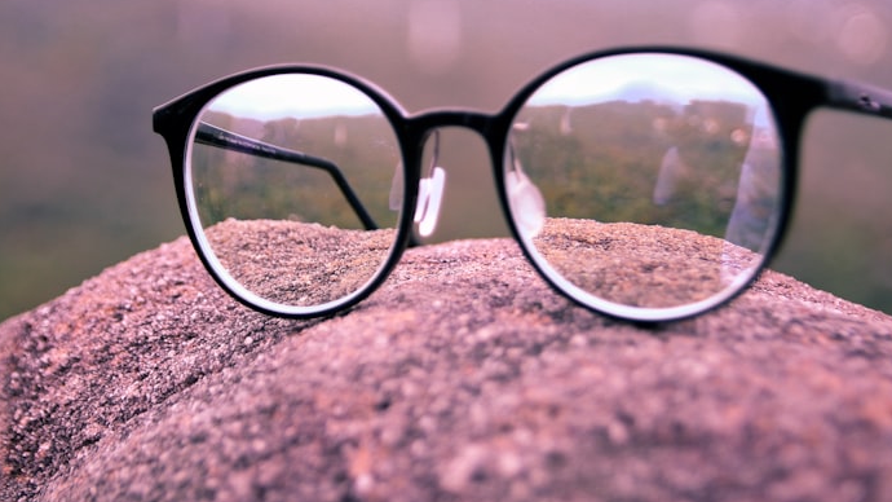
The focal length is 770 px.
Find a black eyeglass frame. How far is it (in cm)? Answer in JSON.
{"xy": [495, 137], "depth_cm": 14.7}
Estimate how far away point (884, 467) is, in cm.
9.6
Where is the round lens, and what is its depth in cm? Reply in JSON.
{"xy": [647, 183], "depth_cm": 15.1}
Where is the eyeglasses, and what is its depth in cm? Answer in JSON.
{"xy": [561, 171], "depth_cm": 15.2}
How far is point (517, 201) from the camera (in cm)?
14.8
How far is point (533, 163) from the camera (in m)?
0.150
